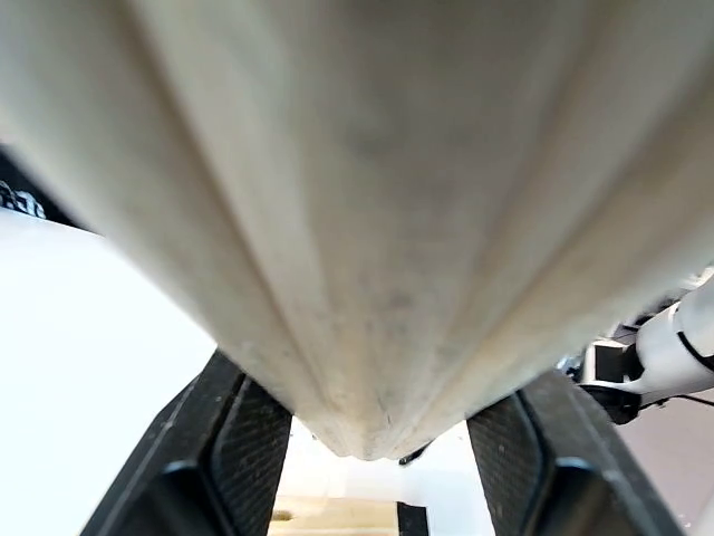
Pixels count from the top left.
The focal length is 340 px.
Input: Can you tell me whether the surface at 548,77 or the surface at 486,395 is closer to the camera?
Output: The surface at 548,77
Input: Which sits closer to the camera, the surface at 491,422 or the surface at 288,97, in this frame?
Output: The surface at 288,97
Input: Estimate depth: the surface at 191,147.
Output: Roughly 42 mm
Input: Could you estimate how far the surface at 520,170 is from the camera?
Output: Roughly 39 mm
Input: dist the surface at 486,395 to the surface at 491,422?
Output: Roughly 7 mm
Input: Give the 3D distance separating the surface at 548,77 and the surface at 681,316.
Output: Roughly 361 mm
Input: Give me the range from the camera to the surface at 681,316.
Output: Roughly 290 mm
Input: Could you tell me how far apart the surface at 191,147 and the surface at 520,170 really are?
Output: Roughly 39 mm
